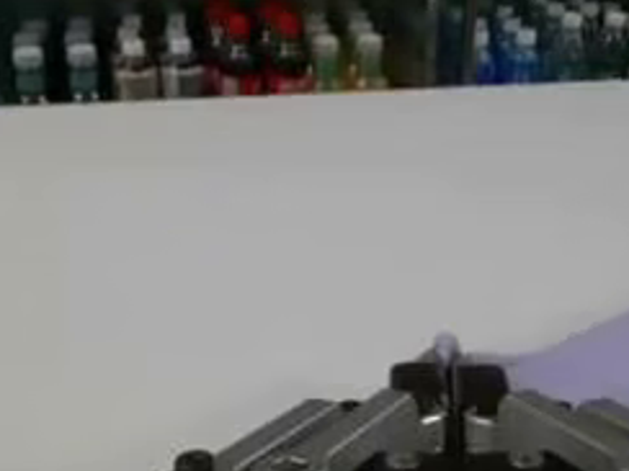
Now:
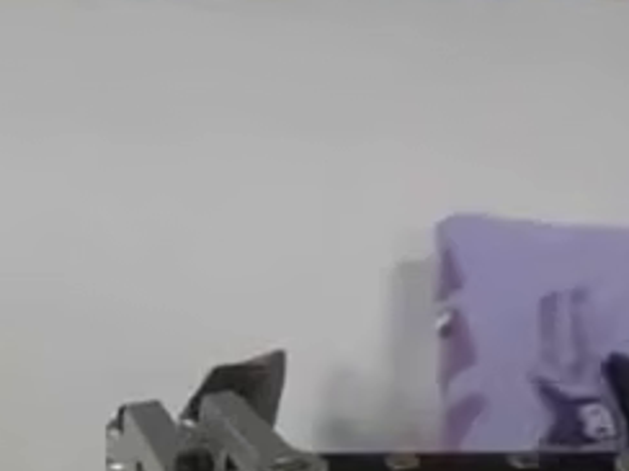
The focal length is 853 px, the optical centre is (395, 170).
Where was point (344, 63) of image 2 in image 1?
[371, 209]
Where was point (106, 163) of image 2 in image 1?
[147, 395]
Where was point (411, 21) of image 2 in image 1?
[417, 147]
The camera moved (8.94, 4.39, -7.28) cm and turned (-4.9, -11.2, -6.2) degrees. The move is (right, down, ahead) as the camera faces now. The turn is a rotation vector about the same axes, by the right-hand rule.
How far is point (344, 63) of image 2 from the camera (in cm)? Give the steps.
Match in image 1: (371, 209)
Lens distortion: small
Corrected for the turn = (371, 209) rotated by (4.9, 11.2, 6.2) degrees = (539, 142)
Disparity in x = 539 - 344 = 195 px
Pixels from centre = 539 - 395 = 144 px
Depth = (focal length * move right - pixels from centre * move ahead) / disparity = (853 * 8.94 - 144 * (-7.28)) / 195 = (7625.82 - (-1048.32)) / 195 = 8674.14 / 195 = 44.5 cm
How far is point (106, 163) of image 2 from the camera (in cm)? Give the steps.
Match in image 1: (147, 395)
Lens distortion: small
Corrected for the turn = (147, 395) rotated by (4.9, 11.2, 6.2) degrees = (305, 294)
Disparity in x = 305 - 106 = 199 px
Pixels from centre = 305 - 395 = -90 px
Depth = (focal length * move right - pixels from centre * move ahead) / disparity = (853 * 8.94 - (-90) * (-7.28)) / 199 = (7625.82 - 655.2) / 199 = 6970.62 / 199 = 35.0 cm
